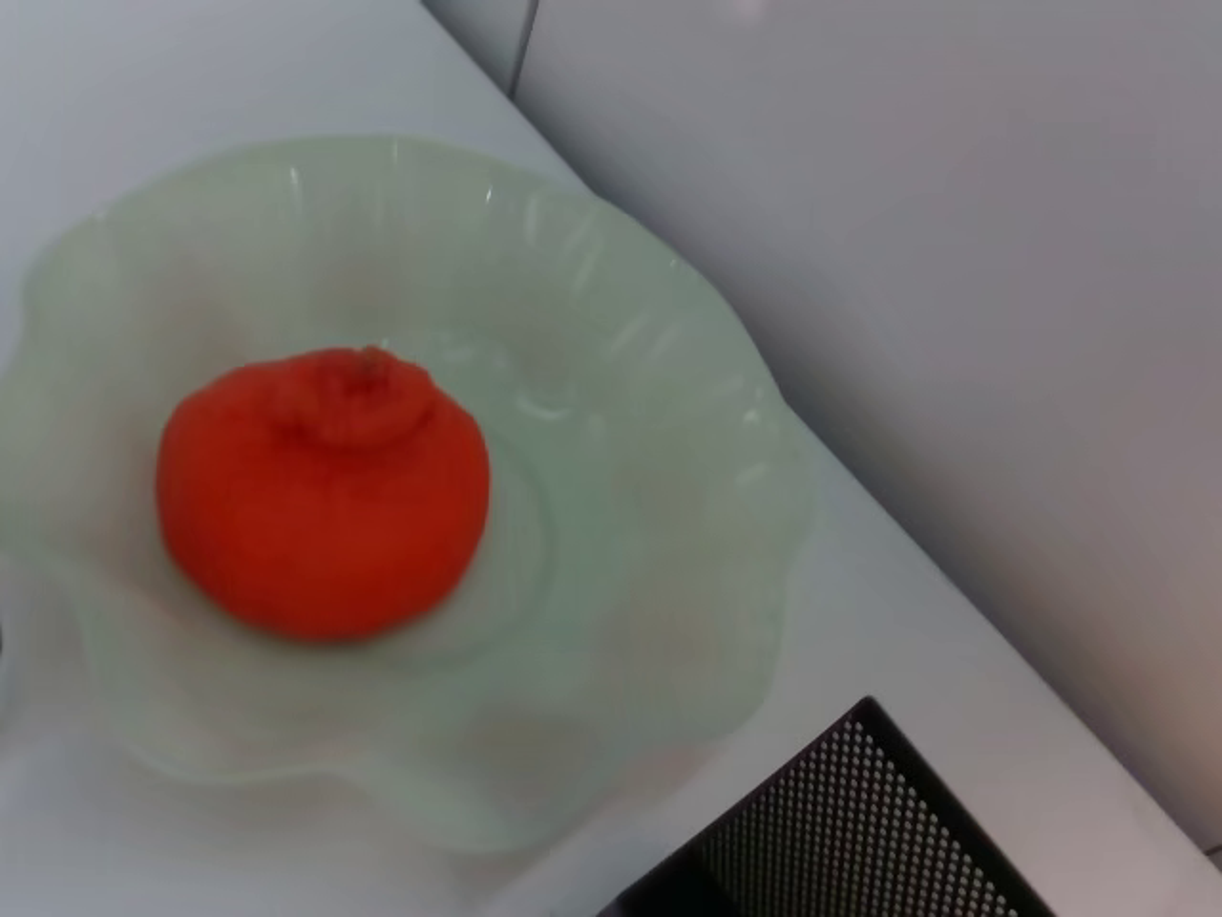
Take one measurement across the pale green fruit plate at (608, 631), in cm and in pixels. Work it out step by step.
Actual size ≈ 18.9 cm
Edge pixels: (322, 772), (483, 157)
Apparent size = √((483 - 322)² + (772 - 157)²) = 636 px
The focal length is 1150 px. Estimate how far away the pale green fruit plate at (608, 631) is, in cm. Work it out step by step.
Depth = focal length × actual size / apparent size = 1150 × 18.9 / 636 = 34.2 cm
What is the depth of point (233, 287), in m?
0.335
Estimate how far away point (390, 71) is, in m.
0.461
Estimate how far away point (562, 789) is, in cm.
31.7
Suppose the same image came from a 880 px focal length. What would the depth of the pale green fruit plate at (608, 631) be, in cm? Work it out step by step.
Depth = focal length × actual size / apparent size = 880 × 18.9 / 636 = 26.2 cm
